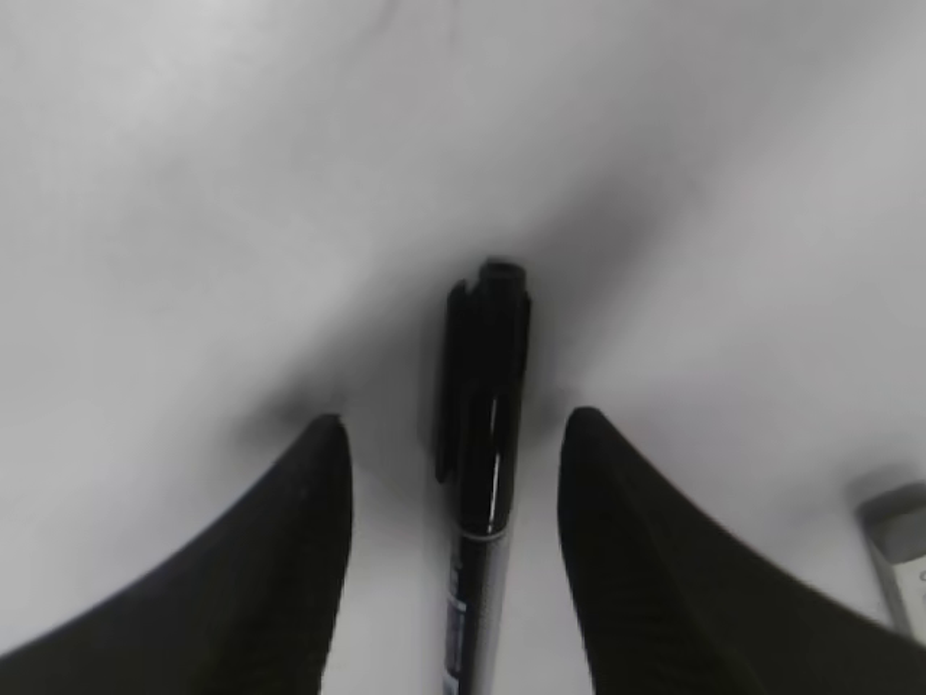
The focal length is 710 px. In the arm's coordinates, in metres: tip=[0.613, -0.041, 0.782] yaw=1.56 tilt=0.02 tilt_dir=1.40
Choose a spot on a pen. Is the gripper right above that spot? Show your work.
Pen: at (486, 314)
Spot straight below the gripper: (458, 464)
Gap right in the picture ~ 0.005 m
Gap up in the picture ~ 0.028 m
Picture right, in the arm's axes = (cos(yaw), sin(yaw)) = (cos(1.56), sin(1.56)) = (0.011, 1.000)
Picture up, in the arm's axes = (-sin(yaw), cos(yaw)) = (-1.000, 0.011)
Move = gap right * picture right + gap up * picture up = 0.005 * (0.011, 1.000) + 0.028 * (-1.000, 0.011) = (-0.028, 0.005) m
New position = tip + move = (0.613, -0.041) + (-0.028, 0.005) = (0.585, -0.036) m
Distance to move = sqrt((-0.028)**2 + 0.005**2) = 0.028 m
Lined up (within 0.02 m)? 0.028 >= 0.02, so no
